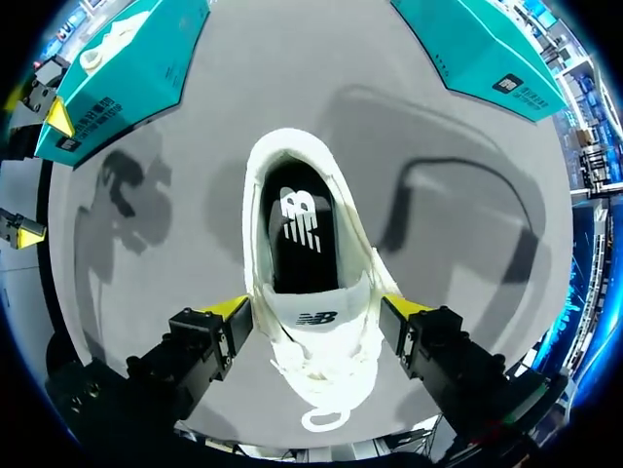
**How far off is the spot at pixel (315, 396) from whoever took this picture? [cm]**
It's 15.7 cm away.

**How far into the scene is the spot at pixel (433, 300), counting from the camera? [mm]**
About 223 mm.

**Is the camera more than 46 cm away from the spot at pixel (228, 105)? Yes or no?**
no

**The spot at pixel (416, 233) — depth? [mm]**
223 mm from the camera.

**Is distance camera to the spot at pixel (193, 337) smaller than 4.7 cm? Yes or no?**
no

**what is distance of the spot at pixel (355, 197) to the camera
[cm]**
Roughly 22.1 cm from the viewpoint.

